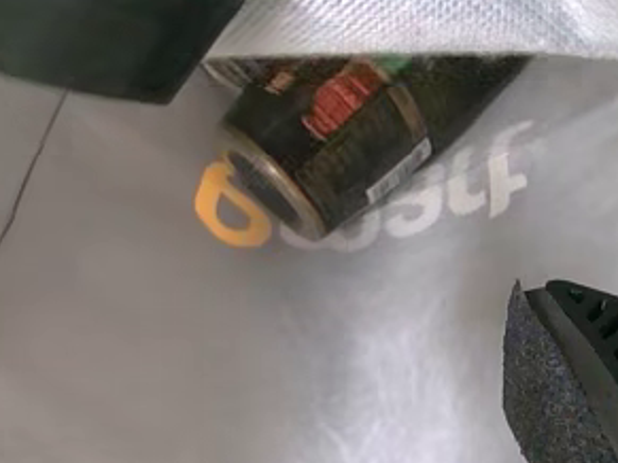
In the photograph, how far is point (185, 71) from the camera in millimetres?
122

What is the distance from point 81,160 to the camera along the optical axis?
30.9cm

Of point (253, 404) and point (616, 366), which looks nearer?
point (616, 366)

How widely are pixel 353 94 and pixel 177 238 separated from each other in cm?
8.7

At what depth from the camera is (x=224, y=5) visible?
0.382 ft

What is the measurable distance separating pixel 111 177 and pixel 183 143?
0.049 metres

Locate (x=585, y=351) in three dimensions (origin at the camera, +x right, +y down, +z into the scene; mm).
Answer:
(32, 14, 96)

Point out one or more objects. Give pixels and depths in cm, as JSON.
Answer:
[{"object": "dark cylinder", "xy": [366, 130], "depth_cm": 29.9}]

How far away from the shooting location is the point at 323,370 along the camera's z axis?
0.322 meters

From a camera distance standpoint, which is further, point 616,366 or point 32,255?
point 32,255

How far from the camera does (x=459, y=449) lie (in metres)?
0.294

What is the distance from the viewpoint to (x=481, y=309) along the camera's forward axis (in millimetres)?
313

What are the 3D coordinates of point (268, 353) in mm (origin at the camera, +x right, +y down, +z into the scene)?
(-16, 46, 316)

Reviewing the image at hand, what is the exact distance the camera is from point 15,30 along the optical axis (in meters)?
0.104

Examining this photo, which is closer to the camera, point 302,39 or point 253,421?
point 302,39

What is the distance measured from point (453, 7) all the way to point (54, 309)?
17.6cm

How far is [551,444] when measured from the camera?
0.325ft

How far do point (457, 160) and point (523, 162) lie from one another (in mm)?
26
